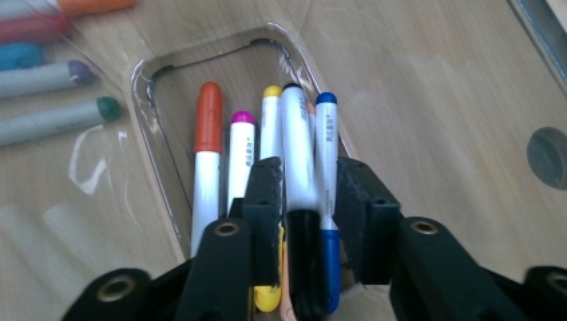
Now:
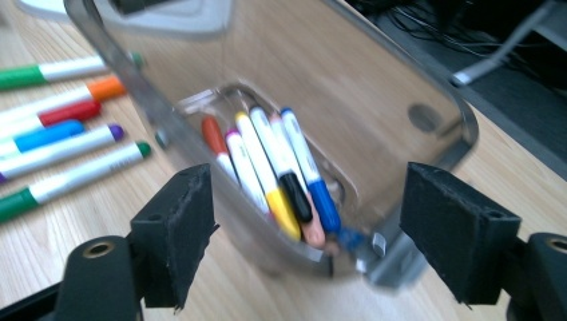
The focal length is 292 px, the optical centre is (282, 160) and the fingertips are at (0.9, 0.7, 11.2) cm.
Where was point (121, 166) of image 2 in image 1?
[71, 126]
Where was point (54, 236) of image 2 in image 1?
out of view
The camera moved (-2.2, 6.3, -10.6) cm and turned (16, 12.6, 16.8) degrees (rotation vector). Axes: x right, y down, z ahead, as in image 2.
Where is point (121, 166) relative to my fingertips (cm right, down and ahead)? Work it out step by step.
In image 1: (71, 126)
Lens distortion: small
Corrected for the turn = (71, 126) rotated by (-16, -12.6, -16.8) degrees = (-47, 300)
Disparity in x = -47 − 121 = -168 px
Pixels from centre = -47 − 282 = -329 px
Depth = (focal length × move right − pixels from centre × move ahead) ÷ disparity = (292 × (-2.2) − (-329) × (-10.6)) ÷ (-168) = (-642.4 − 3487.4) ÷ (-168) = -4129.8 ÷ (-168) = 24.6 cm
Right of the camera ≈ -13.8 cm
Down from the camera ≈ 0.5 cm
From the fingertips = (right, down, depth) − fingertips = (-13.8, 0.5, 24.6) − (0.9, 0.7, 11.2) = (-14.7, -0.2, 13.4) cm
Between the fingers? no
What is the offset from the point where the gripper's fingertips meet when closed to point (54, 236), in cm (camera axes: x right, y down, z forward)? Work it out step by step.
In image 1: out of view, so can't triangulate
Estimated depth ≈ 21.7 cm
Right of the camera ≈ -17.2 cm
Down from the camera ≈ 5.7 cm
From the fingertips = (right, down, depth) − fingertips = (-17.2, 5.7, 21.7) − (0.9, 0.7, 11.2) = (-18.1, 5.0, 10.5) cm
Between the fingers? no
